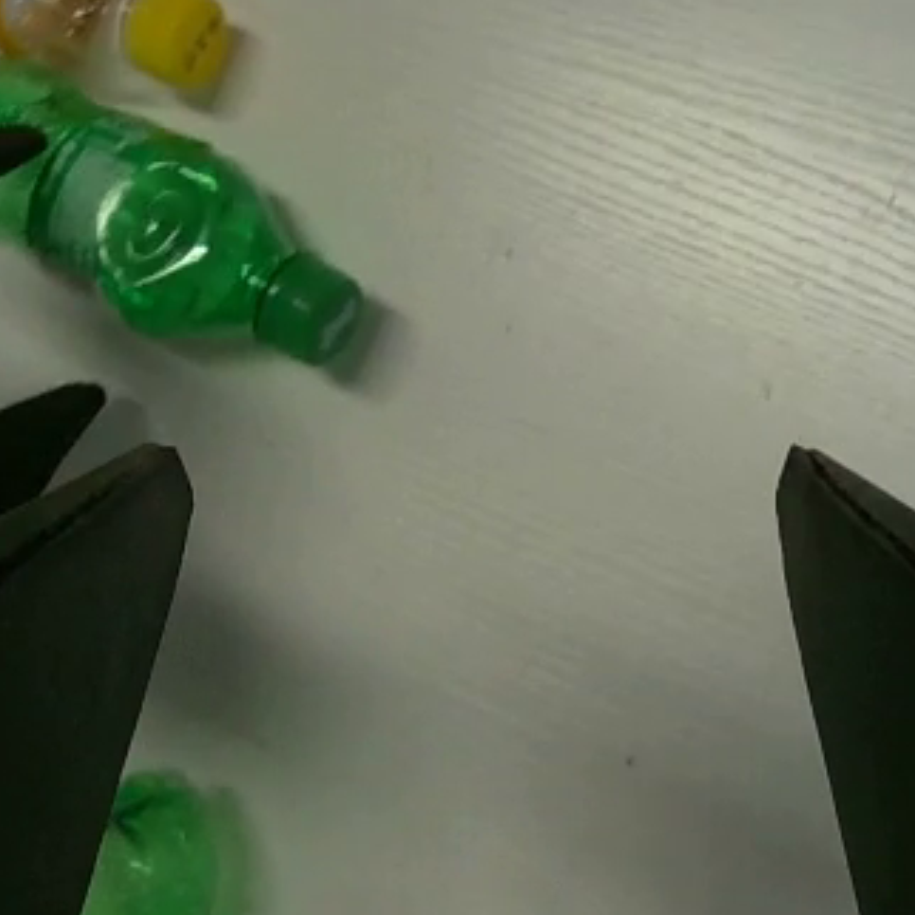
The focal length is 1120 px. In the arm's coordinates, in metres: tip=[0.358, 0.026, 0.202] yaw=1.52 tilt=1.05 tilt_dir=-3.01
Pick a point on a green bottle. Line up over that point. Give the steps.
Green bottle: pixel (134, 206)
Where the gripper would land: (701, 489)
Offset right in the image ~ -0.158 m
Offset up in the image ~ 0.082 m
Image right, in the arm's axes = (cos(yaw), sin(yaw)) = (cos(1.52), sin(1.52)) = (0.051, 0.999)
Image up, in the arm's axes = (-sin(yaw), cos(yaw)) = (-0.999, 0.051)
Move = offset right * image right + offset up * image up = -0.158 * (0.051, 0.999) + 0.082 * (-0.999, 0.051) = (-0.090, -0.154) m
Goal = tip + move = (0.358, 0.026) + (-0.090, -0.154) = (0.268, -0.128) m
Distance to move = sqrt((-0.090)**2 + (-0.154)**2) = 0.178 m
Already lined up (within 0.02 m)? 0.178 >= 0.02, so no
